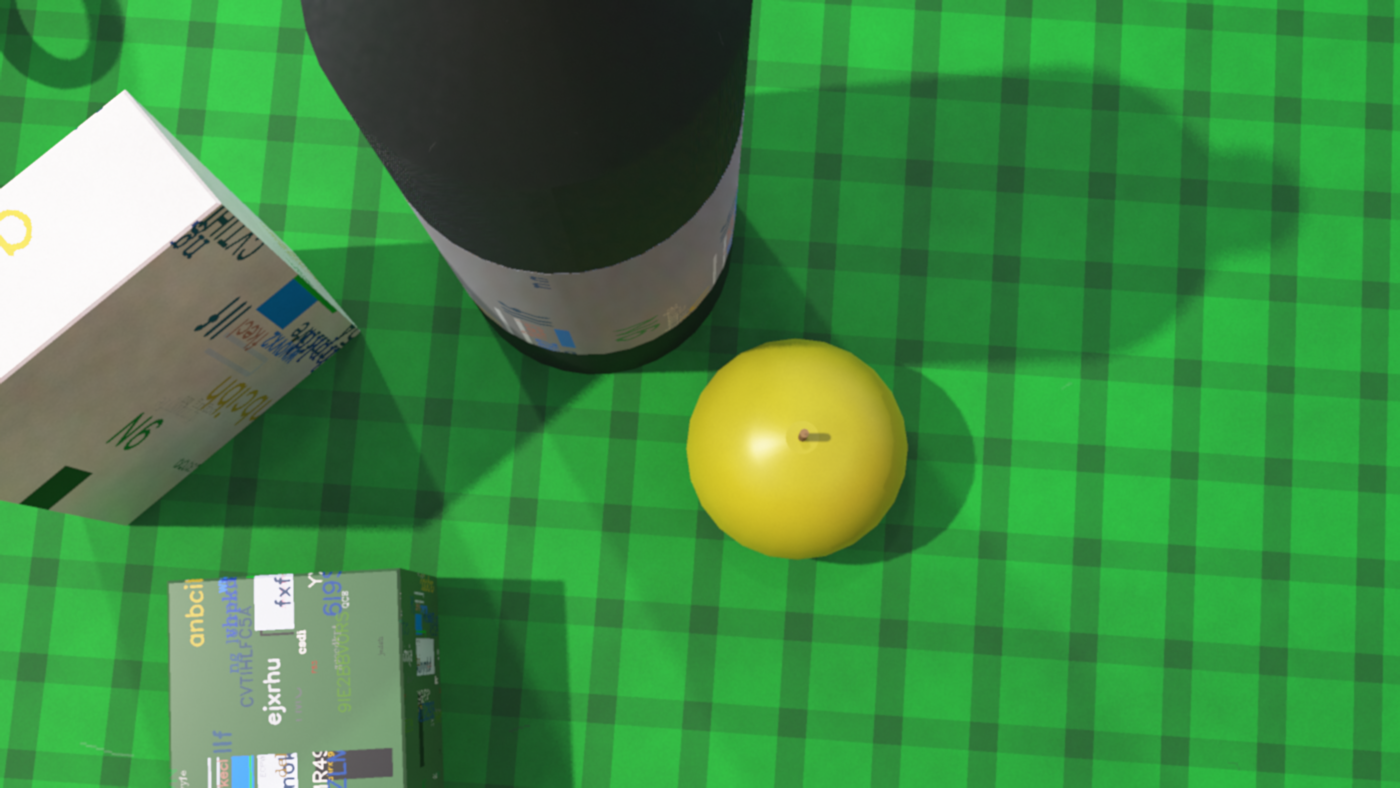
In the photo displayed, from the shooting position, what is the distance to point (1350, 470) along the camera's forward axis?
0.558 metres

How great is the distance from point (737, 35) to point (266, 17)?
0.292 meters

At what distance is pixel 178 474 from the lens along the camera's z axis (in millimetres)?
549

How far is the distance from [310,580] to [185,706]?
0.048m

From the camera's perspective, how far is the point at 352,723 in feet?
1.568

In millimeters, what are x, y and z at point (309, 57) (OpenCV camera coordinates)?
(-128, -111, 577)

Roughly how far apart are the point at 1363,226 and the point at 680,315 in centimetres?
23.0

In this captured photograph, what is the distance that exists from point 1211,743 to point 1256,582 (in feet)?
0.172

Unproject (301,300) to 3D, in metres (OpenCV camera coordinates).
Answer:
(-0.113, -0.026, 0.496)

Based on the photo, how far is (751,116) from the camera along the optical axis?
574 millimetres

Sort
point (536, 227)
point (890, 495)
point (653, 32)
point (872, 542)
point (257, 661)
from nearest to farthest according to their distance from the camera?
point (653, 32) < point (536, 227) < point (257, 661) < point (890, 495) < point (872, 542)

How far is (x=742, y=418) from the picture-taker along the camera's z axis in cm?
50.3

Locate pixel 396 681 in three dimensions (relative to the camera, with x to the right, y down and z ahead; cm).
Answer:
(-8.3, 7.9, 48.0)

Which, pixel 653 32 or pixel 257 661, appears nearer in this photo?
pixel 653 32

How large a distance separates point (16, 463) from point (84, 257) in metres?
0.073

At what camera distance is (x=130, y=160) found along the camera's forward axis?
1.312 ft

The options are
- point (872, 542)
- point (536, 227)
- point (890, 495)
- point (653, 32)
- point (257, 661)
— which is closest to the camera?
point (653, 32)

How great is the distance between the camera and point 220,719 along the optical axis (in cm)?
47.8

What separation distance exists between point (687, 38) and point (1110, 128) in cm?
28.7

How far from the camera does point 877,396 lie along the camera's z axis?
1.675 feet

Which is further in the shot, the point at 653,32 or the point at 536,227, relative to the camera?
the point at 536,227

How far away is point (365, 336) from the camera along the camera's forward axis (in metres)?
0.564
